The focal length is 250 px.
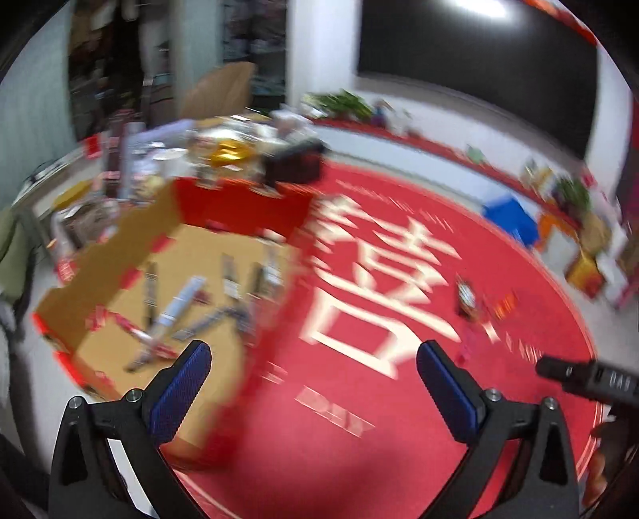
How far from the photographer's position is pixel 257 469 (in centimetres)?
14.7

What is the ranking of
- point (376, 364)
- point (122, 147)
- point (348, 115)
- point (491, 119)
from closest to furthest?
point (376, 364) → point (122, 147) → point (491, 119) → point (348, 115)

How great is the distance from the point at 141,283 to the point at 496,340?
471 mm

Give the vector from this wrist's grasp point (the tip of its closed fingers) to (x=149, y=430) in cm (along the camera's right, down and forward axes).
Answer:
(-5.1, 1.5, -7.9)

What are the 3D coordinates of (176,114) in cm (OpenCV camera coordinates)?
(-169.4, -194.8, 220.9)

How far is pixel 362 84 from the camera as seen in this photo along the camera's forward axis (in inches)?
59.61

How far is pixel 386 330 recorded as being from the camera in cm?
25.0

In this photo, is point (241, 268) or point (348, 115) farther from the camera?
point (348, 115)

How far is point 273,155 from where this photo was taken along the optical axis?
14.90 inches

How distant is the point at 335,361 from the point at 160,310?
207 millimetres

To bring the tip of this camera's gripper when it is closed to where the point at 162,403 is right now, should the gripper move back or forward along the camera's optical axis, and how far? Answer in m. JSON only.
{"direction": "back", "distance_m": 0.068}

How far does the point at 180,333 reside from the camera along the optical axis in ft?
0.753

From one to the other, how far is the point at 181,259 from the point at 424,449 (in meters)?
0.368

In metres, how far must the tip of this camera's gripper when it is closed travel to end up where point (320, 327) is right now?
0.123

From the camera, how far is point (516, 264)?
34.6 centimetres

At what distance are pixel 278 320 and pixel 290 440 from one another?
0.344 ft

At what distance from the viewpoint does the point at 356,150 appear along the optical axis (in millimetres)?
1660

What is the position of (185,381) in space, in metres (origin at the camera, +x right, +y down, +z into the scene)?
(-0.051, 0.043, 0.081)

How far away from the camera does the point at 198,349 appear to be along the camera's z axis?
0.098 m

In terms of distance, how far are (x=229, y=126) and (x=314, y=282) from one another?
449mm

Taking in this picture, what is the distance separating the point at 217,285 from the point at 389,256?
23.5 centimetres

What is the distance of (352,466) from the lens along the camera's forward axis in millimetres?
152

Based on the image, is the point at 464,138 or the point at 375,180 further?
the point at 464,138

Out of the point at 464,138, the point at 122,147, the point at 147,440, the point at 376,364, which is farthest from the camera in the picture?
the point at 464,138

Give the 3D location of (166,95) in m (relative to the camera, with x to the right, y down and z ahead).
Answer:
(-1.882, -2.262, 2.088)

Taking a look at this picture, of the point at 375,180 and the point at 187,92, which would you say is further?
the point at 187,92

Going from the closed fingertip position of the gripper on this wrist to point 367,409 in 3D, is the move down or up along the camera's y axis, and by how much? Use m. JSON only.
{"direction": "down", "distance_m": 0.087}
